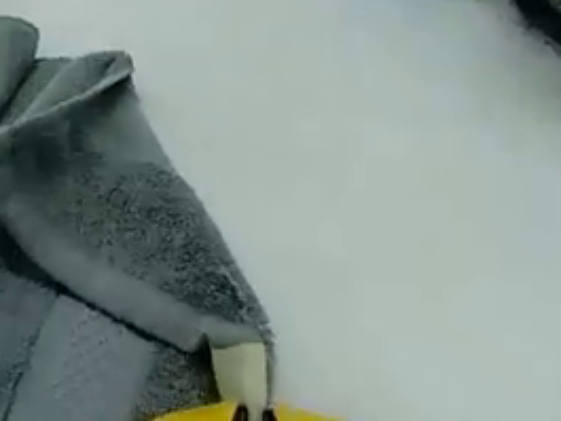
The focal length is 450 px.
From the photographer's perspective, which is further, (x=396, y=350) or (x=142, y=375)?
(x=396, y=350)

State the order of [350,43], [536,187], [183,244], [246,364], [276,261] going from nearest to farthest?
[246,364] < [183,244] < [276,261] < [536,187] < [350,43]

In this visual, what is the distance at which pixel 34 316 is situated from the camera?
136 millimetres

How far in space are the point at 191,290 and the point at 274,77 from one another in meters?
0.146

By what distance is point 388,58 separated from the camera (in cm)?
26.4

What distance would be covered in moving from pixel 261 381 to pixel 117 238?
6.8 centimetres

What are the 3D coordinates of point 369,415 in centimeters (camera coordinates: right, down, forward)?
(2.9, 6.5, 13.0)

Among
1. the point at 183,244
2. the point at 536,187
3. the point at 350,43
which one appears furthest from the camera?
the point at 350,43

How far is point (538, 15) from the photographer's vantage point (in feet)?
1.048

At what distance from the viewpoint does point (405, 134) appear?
8.53 inches

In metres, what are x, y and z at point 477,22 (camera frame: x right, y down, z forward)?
(0.165, -0.152, 0.319)

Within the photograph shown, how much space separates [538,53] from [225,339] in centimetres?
32.6

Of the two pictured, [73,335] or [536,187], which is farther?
[536,187]

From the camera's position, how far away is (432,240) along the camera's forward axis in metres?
0.176

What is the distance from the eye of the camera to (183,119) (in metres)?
0.211

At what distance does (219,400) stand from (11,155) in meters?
0.117

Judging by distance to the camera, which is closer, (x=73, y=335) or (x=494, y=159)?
(x=73, y=335)

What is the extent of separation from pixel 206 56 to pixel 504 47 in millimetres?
225

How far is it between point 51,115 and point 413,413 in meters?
0.173

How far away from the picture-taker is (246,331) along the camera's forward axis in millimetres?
125

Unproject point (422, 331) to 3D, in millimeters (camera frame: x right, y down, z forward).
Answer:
(51, 43, 150)

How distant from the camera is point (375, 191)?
19.0cm

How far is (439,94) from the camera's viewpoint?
0.243 m
